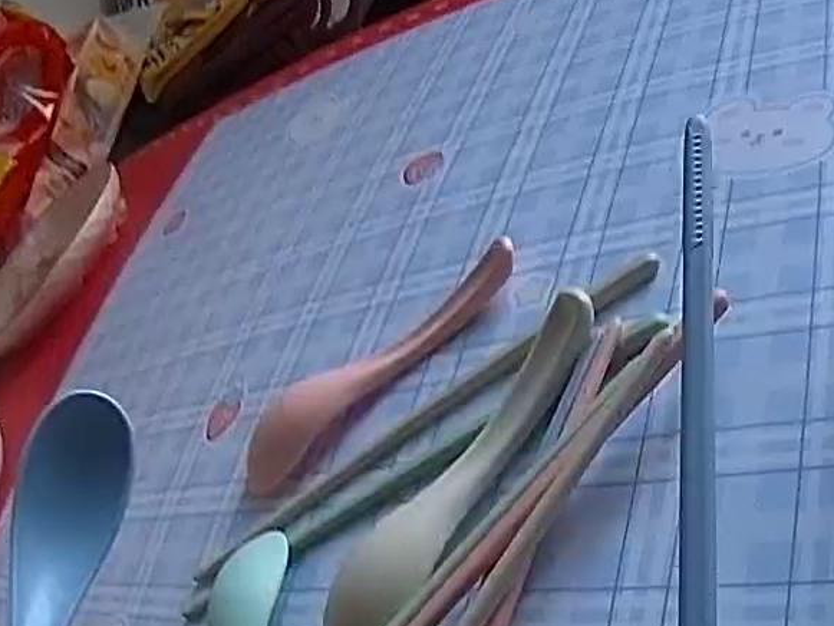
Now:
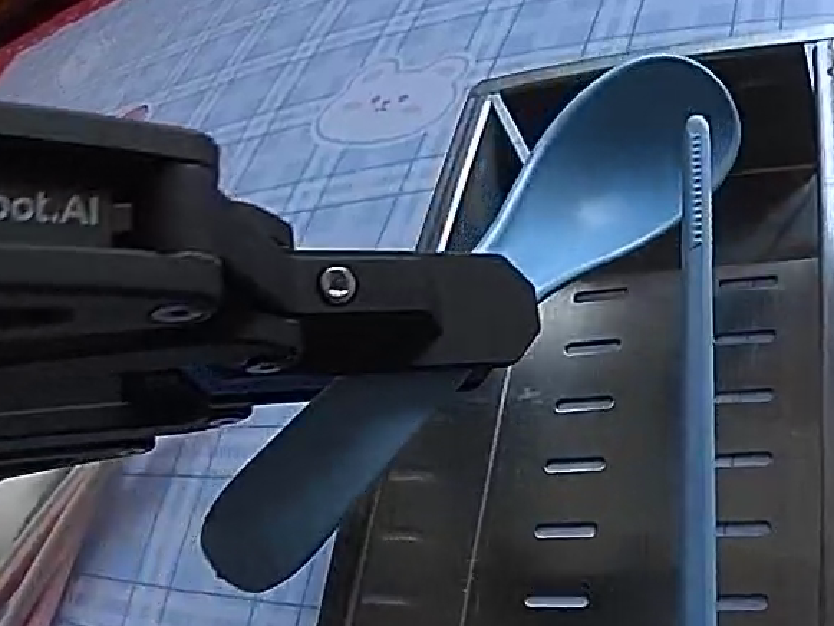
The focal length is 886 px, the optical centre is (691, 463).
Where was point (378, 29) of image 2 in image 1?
[710, 73]
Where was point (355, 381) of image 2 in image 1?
moved
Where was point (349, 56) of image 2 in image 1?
[689, 98]
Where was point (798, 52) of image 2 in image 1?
out of view
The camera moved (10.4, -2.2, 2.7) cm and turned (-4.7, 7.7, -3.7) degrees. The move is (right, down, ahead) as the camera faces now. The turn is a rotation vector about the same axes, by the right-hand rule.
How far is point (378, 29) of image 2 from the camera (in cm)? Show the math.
In image 1: (710, 73)
Lens distortion: too large to triangulate
Depth by eye ≈ 32.4 cm
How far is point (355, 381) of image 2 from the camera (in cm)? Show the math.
In image 1: it moved, so can't triangulate
Depth by eye ≈ 12.8 cm
